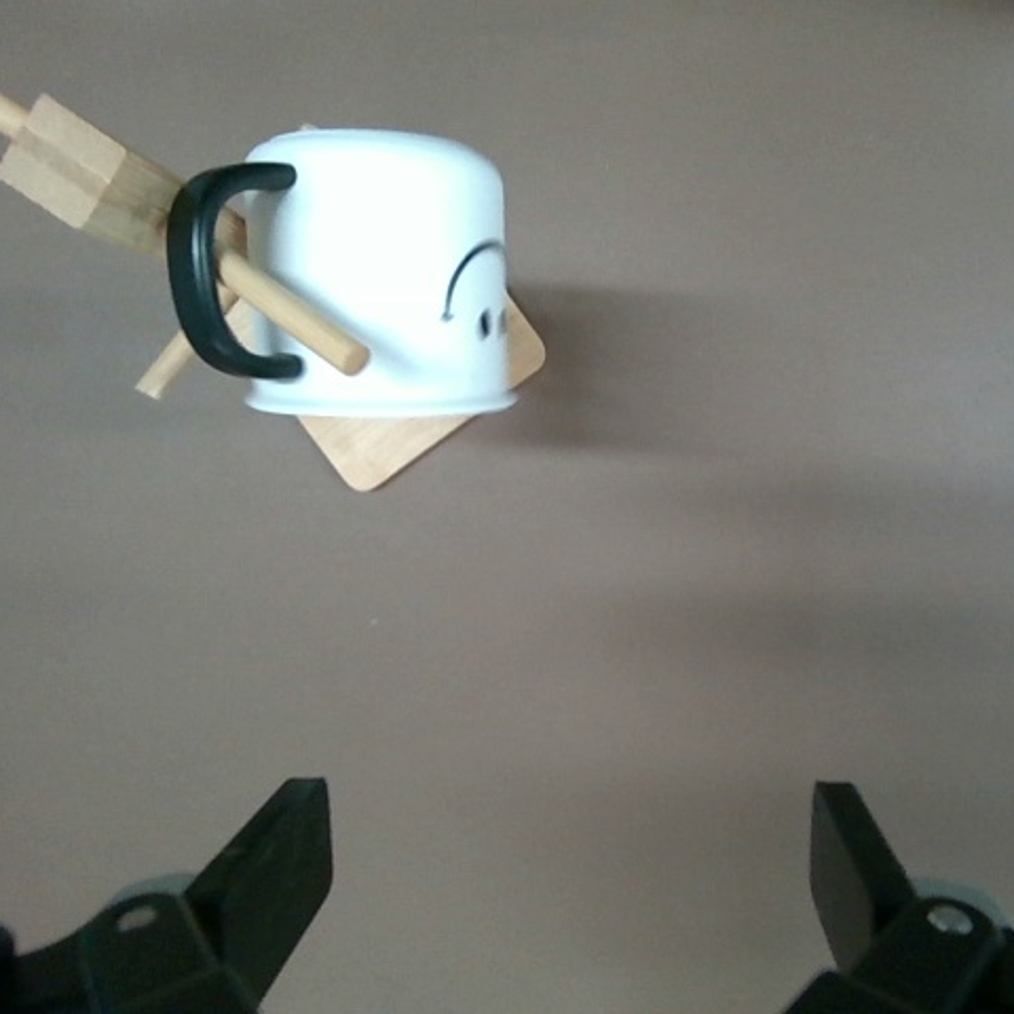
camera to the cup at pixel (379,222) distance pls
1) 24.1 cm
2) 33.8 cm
1)
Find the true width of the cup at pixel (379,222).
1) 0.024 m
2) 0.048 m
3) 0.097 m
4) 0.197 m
3)
